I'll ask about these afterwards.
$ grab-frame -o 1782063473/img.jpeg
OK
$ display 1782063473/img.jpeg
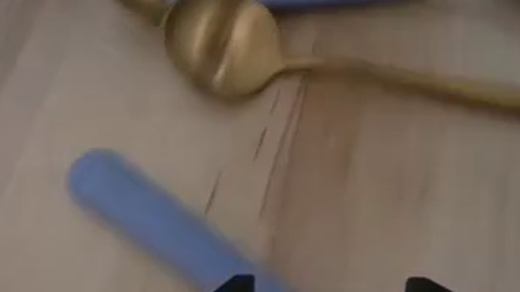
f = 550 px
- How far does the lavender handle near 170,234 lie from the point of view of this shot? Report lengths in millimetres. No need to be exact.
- 153 mm
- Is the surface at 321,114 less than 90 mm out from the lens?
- No
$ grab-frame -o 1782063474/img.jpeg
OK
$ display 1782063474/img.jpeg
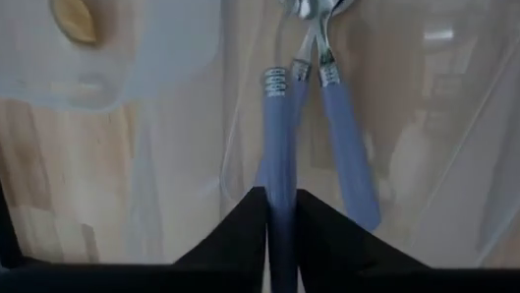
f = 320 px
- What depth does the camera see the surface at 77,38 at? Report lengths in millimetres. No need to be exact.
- 204 mm
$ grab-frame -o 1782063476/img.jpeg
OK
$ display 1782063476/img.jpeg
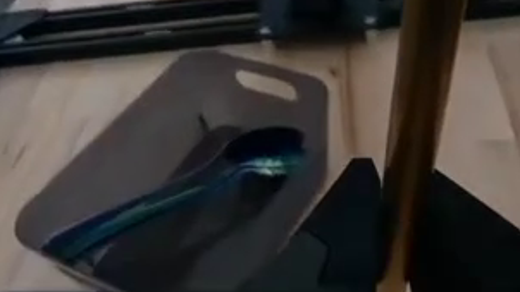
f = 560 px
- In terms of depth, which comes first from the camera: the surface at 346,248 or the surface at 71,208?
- The surface at 346,248
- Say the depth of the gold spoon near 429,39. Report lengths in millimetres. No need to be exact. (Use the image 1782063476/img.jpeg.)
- 66 mm
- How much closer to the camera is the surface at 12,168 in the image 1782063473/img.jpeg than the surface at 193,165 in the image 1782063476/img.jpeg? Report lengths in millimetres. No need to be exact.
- 283 mm
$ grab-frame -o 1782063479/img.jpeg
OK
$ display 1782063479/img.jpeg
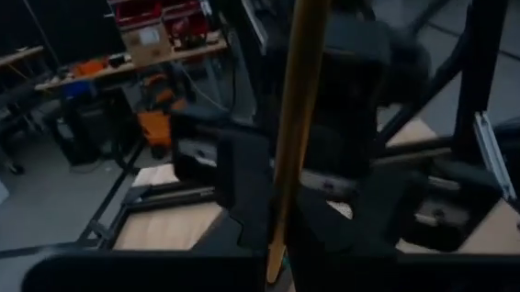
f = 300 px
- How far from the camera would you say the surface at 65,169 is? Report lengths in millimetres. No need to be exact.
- 2706 mm
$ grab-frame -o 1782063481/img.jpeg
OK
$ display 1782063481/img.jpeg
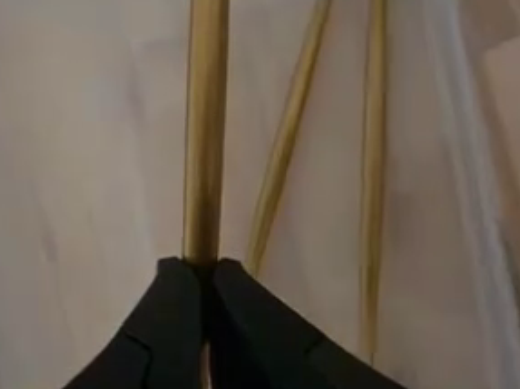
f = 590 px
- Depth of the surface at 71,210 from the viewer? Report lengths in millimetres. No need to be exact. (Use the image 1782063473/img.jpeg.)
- 169 mm
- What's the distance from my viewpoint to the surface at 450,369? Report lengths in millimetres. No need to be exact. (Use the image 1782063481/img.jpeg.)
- 191 mm
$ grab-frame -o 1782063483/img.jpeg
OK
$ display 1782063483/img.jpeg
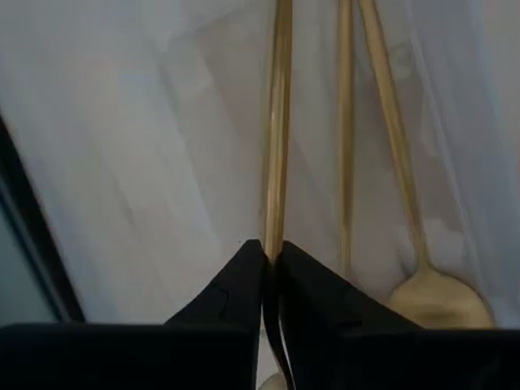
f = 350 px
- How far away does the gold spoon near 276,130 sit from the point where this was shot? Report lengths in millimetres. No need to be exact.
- 161 mm
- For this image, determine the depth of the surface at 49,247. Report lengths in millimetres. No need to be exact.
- 225 mm
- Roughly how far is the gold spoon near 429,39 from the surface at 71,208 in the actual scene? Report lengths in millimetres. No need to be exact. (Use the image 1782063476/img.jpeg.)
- 359 mm
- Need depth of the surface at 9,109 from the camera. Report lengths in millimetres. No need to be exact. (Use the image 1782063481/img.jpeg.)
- 251 mm
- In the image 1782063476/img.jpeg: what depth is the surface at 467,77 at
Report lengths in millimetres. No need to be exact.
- 487 mm
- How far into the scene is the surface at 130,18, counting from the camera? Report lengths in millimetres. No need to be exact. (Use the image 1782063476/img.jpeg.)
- 639 mm
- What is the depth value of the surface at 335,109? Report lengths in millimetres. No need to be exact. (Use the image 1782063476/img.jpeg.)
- 496 mm
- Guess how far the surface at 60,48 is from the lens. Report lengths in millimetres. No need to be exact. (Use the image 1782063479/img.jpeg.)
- 3769 mm
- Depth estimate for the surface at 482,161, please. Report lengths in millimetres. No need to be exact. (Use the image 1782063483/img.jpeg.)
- 138 mm
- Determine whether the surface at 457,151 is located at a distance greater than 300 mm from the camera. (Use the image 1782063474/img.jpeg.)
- No
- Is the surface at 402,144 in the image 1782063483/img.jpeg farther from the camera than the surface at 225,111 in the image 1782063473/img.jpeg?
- No
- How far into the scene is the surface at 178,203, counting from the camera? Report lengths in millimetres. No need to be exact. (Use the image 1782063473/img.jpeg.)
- 163 mm
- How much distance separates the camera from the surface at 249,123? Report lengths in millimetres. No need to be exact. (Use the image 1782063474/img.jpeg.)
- 186 mm
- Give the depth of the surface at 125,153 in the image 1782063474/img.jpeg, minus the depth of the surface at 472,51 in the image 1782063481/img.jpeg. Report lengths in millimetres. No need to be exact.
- 36 mm
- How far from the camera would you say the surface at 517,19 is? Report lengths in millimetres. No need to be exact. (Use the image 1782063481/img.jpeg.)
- 182 mm
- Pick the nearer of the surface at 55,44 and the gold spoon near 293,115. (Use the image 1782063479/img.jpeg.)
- The gold spoon near 293,115
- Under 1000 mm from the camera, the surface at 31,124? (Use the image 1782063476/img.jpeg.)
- Yes
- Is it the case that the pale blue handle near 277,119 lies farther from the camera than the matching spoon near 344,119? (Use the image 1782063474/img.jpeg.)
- No
